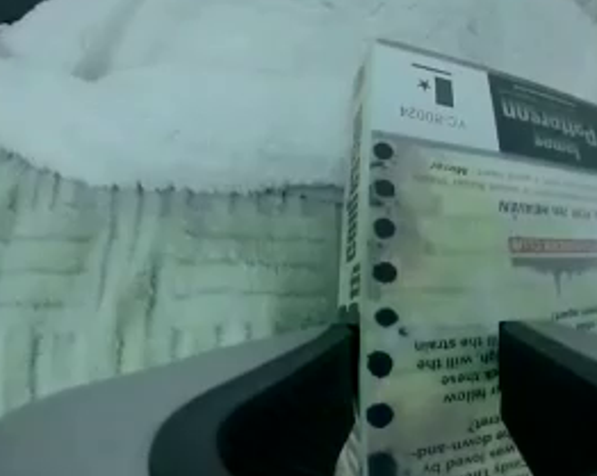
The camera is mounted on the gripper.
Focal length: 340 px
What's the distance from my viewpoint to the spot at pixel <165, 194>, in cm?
18.7 cm, roughly.
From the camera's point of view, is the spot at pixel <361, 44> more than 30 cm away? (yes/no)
no
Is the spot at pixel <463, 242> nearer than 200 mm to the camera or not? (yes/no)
yes
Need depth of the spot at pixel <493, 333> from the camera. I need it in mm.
Looks like 100 mm.
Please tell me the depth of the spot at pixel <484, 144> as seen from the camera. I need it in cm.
Somewhere near 11.7 cm.
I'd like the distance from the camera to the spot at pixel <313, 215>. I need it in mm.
About 193 mm from the camera.
